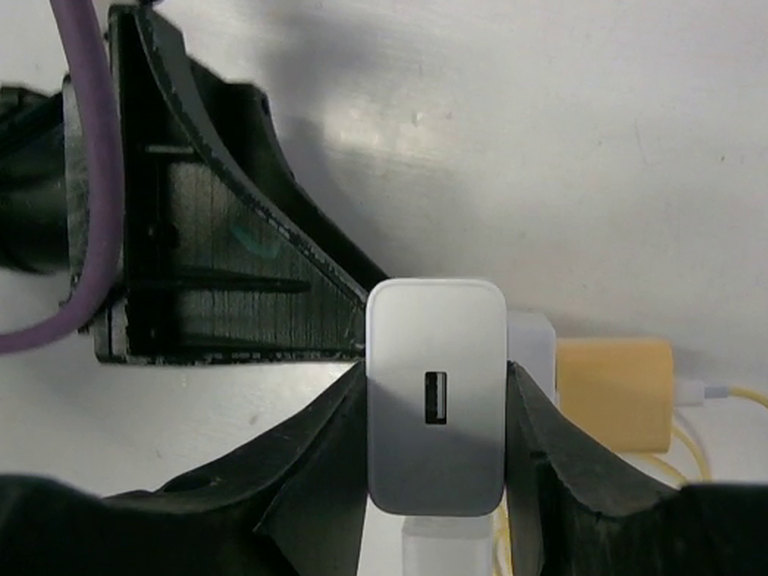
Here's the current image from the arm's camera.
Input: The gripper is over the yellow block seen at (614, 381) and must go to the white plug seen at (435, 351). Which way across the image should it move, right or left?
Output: Left
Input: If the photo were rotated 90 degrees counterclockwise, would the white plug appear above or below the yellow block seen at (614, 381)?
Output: Below
